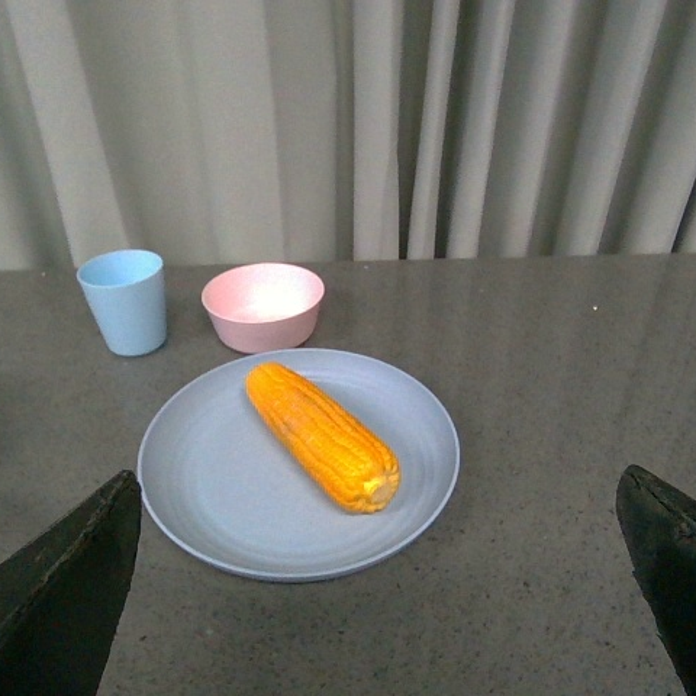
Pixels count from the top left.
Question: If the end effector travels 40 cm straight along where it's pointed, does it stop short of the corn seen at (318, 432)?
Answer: no

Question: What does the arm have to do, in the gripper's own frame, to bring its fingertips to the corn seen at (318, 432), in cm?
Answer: In the end effector's own frame, reaching the corn seen at (318, 432) takes a move of 1.6 cm to the left, 17.2 cm down and 23.7 cm forward.

